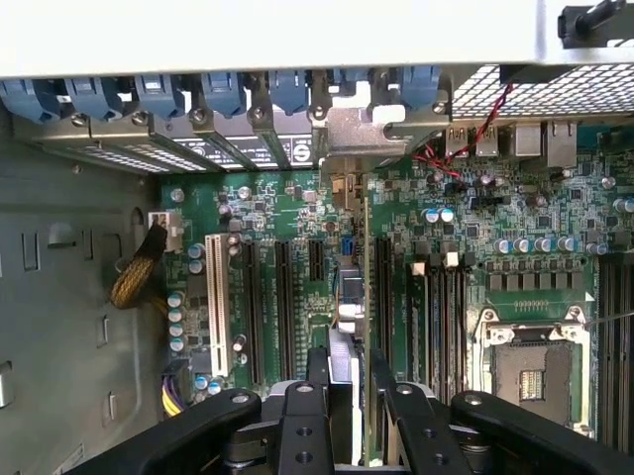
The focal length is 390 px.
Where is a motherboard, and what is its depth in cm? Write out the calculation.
Position in the image: (485, 284)
Edges: (183, 248), (602, 283)
Size in the image = √((602 − 183)² + (283 − 248)²) = 420 px
Actual size ≈ 26.7 cm
Depth = focal length × actual size ÷ size in the image = 390 × 26.7 ÷ 420 = 24.8 cm
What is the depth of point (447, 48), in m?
0.090
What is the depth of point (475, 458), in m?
0.094
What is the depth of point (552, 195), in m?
0.243
